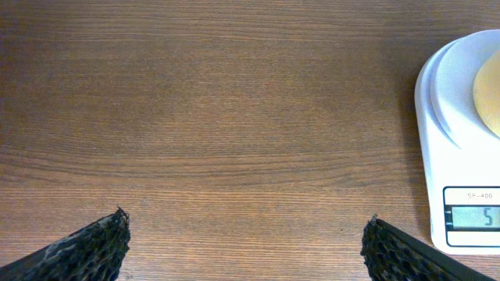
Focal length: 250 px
Input: How far should you strafe to line up with the scale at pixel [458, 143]?
[a] 200 mm to the left
[b] 200 mm to the right
Output: [b] 200 mm to the right
Input: What's the left-right separation from the fingertips to the display?
[a] 215 mm to the left
[b] 215 mm to the right
Output: [b] 215 mm to the right
Input: How far must I push the gripper forward so the fingertips line up with the display?
[a] 73 mm
[b] 109 mm
[c] 33 mm
[d] 49 mm
Output: [b] 109 mm
Input: Determine the axial distance between the fingertips and the scale.
[a] 754 mm
[b] 145 mm
[c] 251 mm
[d] 435 mm
Output: [b] 145 mm
